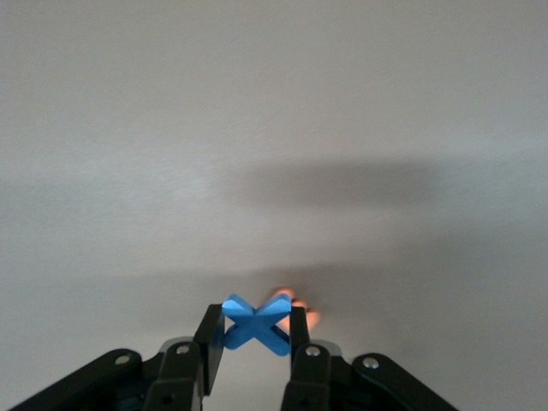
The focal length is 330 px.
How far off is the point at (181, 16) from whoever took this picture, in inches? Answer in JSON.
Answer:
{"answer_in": 8.3}
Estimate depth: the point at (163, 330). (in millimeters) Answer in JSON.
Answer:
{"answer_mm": 228}
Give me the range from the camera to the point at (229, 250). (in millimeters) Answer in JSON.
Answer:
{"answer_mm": 223}
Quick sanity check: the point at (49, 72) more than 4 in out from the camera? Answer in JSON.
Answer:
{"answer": true}
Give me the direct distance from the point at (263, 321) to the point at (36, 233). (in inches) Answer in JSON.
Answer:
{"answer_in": 7.0}
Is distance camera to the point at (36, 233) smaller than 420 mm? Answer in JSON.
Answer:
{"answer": true}
